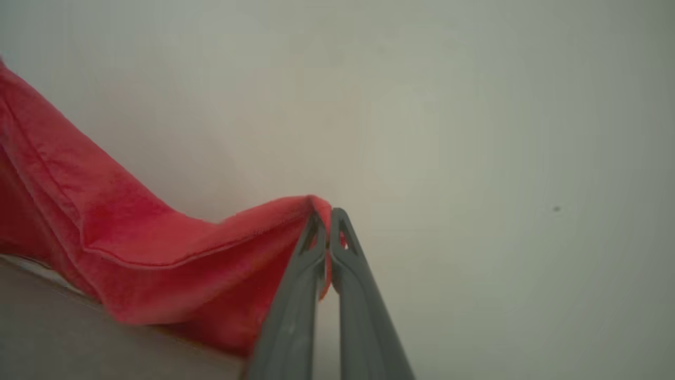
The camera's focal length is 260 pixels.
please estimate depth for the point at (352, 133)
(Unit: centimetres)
Its depth is about 24.6 centimetres.
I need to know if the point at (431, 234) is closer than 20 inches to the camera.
yes
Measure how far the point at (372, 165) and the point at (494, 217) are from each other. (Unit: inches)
5.2 inches or so.
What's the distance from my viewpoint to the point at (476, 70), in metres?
Looks like 0.217 metres.
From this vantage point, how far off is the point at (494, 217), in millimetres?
Somewhere near 258 millimetres.
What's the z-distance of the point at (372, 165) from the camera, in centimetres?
It's roughly 25.4 centimetres from the lens.
